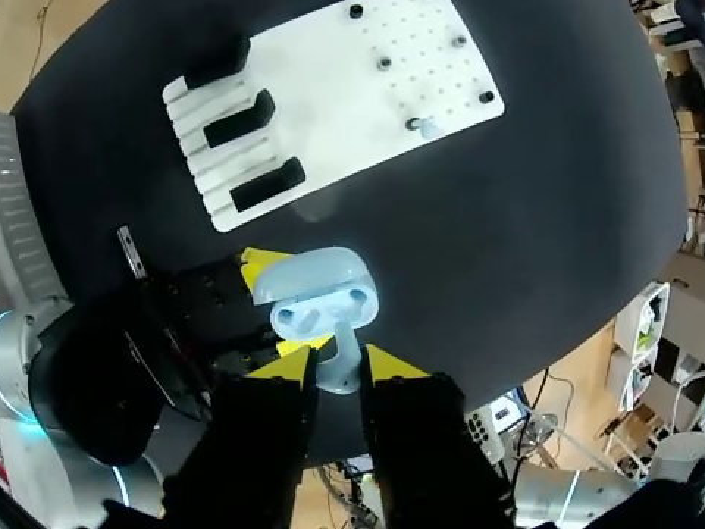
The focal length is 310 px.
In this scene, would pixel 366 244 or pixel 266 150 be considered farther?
pixel 366 244

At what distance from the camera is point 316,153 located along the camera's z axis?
0.252 m

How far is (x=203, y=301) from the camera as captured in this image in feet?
0.460

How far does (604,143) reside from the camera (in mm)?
263

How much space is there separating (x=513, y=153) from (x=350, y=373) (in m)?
0.270

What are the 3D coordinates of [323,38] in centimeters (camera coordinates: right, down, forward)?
(-2.5, -19.8, 22.1)

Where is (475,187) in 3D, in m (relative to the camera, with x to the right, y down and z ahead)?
(0.117, -0.071, 0.272)

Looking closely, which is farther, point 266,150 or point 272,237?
point 272,237

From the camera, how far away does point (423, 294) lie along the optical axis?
0.301m

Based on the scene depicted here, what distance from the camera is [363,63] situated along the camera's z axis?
23.0cm

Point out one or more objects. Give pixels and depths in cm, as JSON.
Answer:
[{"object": "white board", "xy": [338, 71], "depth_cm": 23.1}]

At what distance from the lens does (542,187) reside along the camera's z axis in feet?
0.904

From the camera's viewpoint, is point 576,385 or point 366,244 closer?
point 366,244

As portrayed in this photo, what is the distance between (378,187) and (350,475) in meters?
1.002

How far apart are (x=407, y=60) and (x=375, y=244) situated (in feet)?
0.566

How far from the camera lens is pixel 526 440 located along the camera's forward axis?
1266 millimetres

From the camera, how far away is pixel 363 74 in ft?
0.764

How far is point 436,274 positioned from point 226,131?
0.755ft
